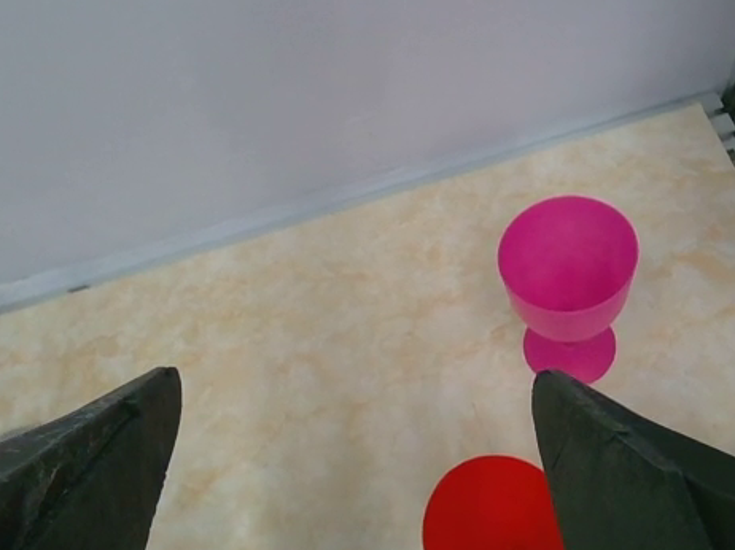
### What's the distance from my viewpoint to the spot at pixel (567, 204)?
approx. 16 in

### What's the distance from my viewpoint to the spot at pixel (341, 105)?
approx. 22 in

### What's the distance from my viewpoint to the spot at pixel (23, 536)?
approx. 3 in

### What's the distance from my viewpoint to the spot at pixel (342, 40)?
approx. 20 in

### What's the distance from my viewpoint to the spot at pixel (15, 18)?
approx. 18 in

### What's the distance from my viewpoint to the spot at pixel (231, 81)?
approx. 21 in

